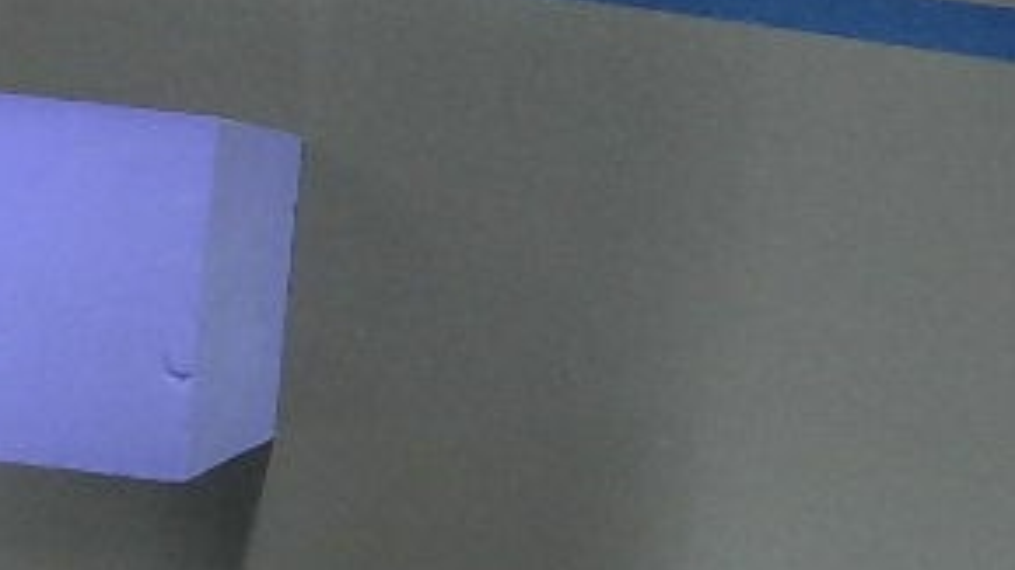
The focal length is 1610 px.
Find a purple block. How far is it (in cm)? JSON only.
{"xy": [68, 271], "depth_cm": 26.7}
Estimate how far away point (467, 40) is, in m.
0.322
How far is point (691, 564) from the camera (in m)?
0.321
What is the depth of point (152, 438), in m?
0.267
